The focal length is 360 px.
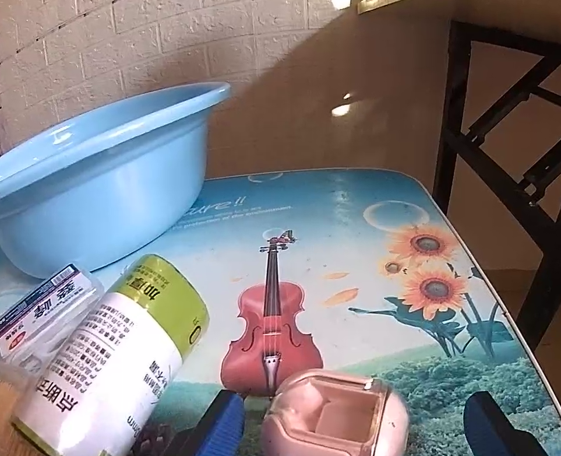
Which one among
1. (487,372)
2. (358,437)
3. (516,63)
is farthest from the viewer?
(516,63)

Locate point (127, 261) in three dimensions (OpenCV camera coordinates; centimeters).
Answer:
(-11.1, 1.9, 24.2)

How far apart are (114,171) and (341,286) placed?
0.488ft

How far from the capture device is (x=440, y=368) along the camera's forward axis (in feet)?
0.438

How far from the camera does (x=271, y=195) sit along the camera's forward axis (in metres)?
0.305

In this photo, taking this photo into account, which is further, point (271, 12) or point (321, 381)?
point (271, 12)

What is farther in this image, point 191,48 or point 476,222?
point 476,222

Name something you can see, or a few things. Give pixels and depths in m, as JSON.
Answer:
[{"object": "white bottle", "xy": [117, 358], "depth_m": 0.110}, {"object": "pink case", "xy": [334, 432], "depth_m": 0.091}, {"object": "blue basin", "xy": [89, 185], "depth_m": 0.188}]

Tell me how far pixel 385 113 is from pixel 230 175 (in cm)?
35.5

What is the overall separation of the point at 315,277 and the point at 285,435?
0.116m

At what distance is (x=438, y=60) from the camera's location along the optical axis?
615 mm

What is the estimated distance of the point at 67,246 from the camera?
8.03 inches

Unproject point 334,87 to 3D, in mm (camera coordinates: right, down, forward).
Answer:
(94, -284, 674)

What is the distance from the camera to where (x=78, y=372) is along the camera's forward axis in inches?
3.94

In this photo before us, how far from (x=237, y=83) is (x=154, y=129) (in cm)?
54.1

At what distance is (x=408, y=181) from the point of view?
0.310 metres

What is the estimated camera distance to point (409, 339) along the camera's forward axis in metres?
0.151

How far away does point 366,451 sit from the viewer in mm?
81
